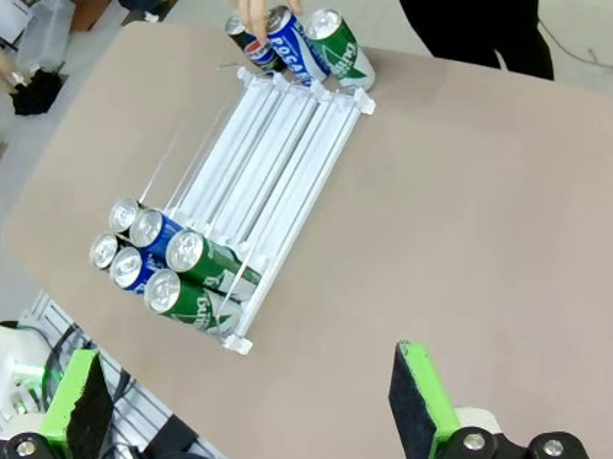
The estimated width of the green can @ (x=329, y=32) is five centimetres.
The vector from the green can @ (x=329, y=32) to the white three-lane rack @ (x=252, y=183) has a length of twenty-four centimetres.
